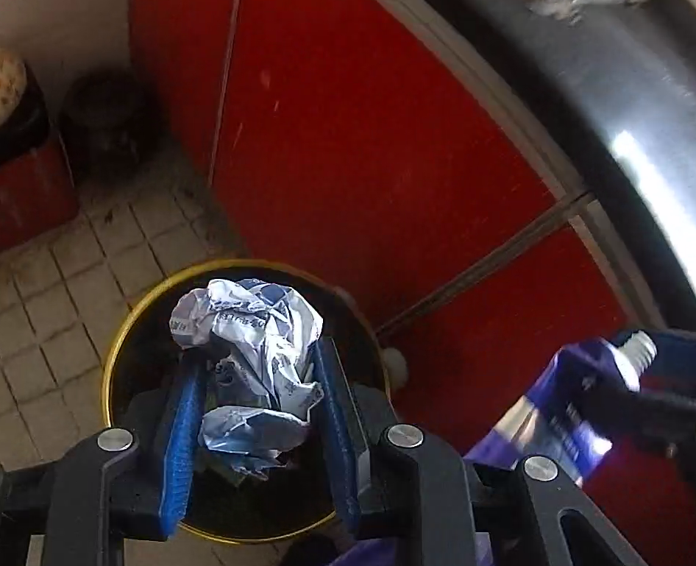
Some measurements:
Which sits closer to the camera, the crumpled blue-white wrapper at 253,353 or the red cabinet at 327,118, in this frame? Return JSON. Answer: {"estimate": "crumpled blue-white wrapper"}
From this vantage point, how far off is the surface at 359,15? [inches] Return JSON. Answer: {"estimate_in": 12.4}
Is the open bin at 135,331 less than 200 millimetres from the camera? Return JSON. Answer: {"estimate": false}
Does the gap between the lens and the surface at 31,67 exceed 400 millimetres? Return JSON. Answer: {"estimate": true}
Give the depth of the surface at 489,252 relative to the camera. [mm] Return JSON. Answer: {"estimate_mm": 344}
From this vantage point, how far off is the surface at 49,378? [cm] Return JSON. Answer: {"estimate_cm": 69.0}
